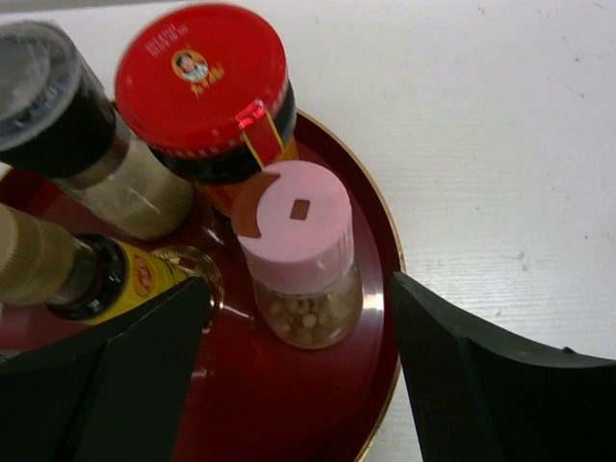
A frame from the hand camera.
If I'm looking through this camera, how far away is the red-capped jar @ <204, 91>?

0.135 m

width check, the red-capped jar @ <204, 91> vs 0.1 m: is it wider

no

